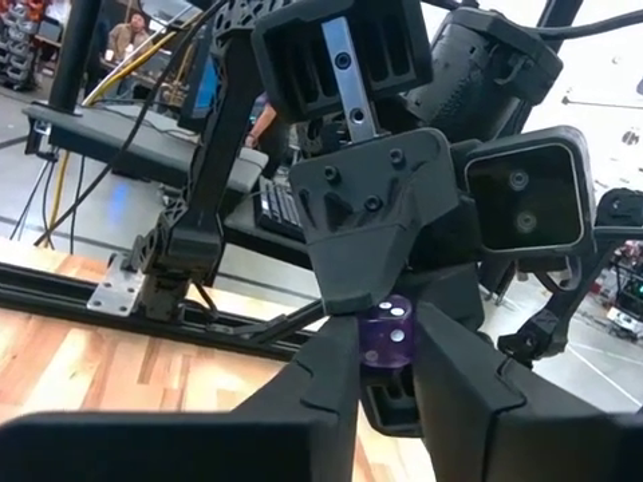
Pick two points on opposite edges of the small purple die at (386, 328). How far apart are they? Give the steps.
Real span ≈ 1.7 cm
Edge pixels: (386, 299), (386, 368)
Span in the image = 368 − 299 = 69 px
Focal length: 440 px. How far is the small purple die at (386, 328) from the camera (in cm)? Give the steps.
Depth = focal length × real span ÷ span in the image = 440 × 1.7 ÷ 69 = 10.8 cm
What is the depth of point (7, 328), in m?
0.47
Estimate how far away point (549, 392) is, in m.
0.06
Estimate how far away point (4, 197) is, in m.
2.74
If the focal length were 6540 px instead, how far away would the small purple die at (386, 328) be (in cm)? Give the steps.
Depth = focal length × real span ÷ span in the image = 6540 × 1.7 ÷ 69 = 161.1 cm
